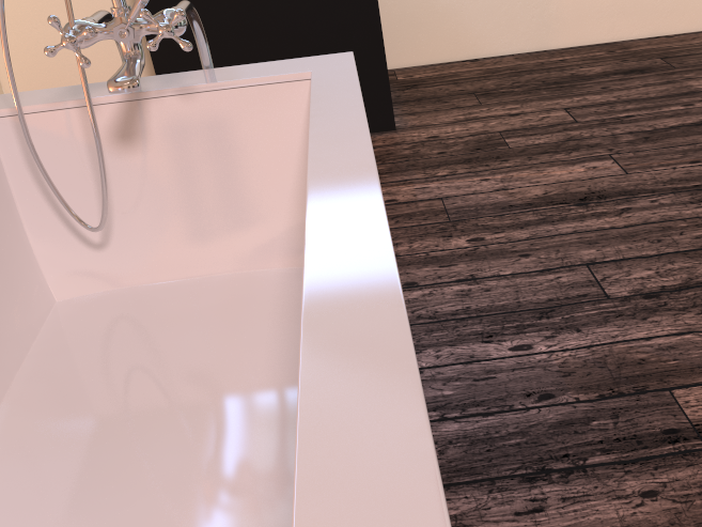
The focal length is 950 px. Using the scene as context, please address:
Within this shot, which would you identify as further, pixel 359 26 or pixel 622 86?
pixel 622 86

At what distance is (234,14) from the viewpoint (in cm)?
356

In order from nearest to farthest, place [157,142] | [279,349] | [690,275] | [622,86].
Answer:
[279,349], [157,142], [690,275], [622,86]

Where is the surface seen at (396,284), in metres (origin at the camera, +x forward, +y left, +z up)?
(0.92, -0.04, -0.02)

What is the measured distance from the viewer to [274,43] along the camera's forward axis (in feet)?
11.9

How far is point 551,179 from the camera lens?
3044 millimetres

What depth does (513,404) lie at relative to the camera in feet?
6.20

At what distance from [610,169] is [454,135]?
0.74m

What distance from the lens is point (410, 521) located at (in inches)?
23.8

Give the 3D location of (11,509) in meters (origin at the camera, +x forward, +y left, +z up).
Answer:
(1.31, 0.46, -0.33)

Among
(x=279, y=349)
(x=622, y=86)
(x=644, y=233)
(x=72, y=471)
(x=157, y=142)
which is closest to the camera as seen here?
(x=72, y=471)

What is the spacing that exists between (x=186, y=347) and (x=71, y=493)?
0.39 m

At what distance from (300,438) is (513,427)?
3.89 feet

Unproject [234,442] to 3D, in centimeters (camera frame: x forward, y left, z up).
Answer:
(138, 17, -26)

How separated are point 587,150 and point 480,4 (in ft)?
5.48

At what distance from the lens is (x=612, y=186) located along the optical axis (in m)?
2.91

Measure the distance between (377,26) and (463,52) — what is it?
1270mm

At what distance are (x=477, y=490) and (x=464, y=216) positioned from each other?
1.30m

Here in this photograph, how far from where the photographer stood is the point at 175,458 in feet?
4.47

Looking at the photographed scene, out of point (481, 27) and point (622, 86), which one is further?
point (481, 27)

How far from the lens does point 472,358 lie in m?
2.07

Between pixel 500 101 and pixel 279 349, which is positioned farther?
pixel 500 101

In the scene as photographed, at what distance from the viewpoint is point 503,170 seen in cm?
318
